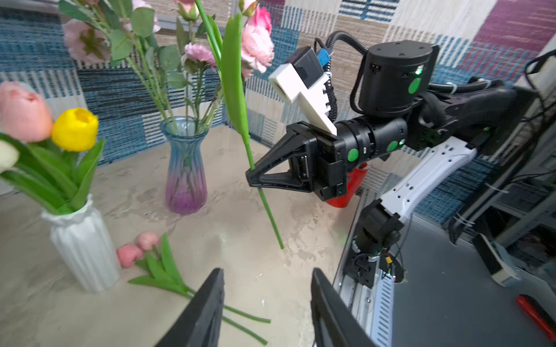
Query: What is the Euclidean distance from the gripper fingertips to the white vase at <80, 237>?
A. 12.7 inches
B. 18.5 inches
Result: A
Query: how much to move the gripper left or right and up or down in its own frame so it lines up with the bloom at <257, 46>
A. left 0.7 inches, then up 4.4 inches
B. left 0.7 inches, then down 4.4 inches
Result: A
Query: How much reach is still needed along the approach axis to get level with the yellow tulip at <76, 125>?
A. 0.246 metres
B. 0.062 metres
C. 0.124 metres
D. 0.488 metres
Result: C
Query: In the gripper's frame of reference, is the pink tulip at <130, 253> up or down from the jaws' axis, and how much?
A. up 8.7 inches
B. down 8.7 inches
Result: B
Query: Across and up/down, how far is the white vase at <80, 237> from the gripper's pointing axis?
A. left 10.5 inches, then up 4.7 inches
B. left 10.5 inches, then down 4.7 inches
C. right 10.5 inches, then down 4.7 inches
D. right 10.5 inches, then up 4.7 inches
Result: B
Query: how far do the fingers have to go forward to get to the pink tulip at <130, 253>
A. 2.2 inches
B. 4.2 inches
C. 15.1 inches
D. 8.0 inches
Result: D
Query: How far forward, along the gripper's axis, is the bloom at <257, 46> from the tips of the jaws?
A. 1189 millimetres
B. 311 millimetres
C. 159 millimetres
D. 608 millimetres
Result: B
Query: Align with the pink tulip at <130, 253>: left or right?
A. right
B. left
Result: B
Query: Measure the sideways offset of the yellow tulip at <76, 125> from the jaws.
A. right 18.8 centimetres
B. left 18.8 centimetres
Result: B
